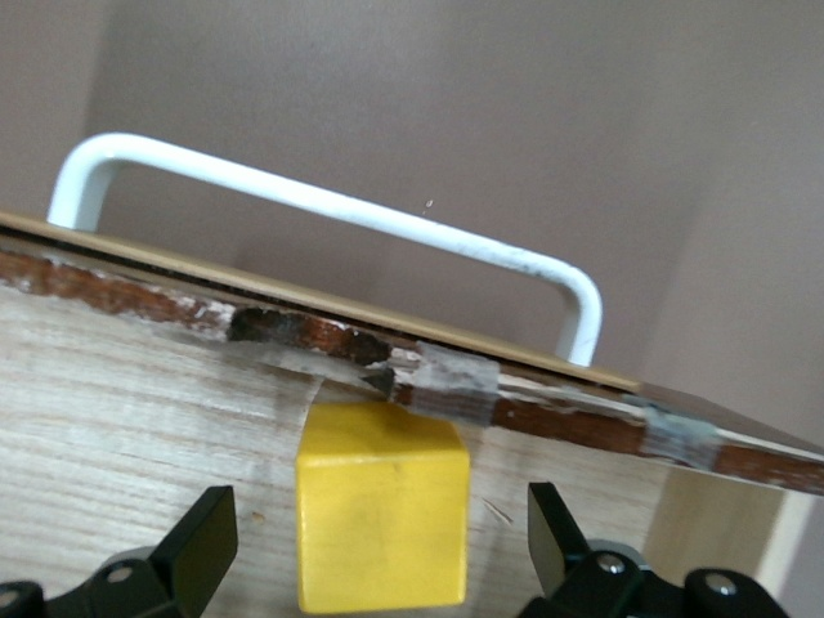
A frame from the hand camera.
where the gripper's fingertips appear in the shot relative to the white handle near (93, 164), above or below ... below
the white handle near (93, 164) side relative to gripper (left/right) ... left
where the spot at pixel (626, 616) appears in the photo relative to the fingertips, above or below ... below
